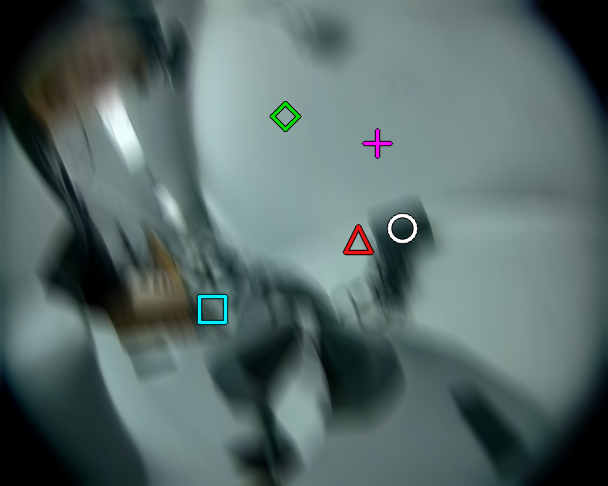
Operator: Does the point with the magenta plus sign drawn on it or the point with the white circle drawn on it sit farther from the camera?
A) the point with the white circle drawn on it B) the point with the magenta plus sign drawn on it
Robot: B
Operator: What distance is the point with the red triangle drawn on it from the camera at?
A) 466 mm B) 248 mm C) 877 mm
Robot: A
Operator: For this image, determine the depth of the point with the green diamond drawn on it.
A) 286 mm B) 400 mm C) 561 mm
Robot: B
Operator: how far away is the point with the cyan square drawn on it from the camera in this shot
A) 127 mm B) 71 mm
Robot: A
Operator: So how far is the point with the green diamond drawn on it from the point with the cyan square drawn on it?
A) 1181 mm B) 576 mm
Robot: B
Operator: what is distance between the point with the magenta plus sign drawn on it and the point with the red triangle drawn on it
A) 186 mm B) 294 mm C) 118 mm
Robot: B
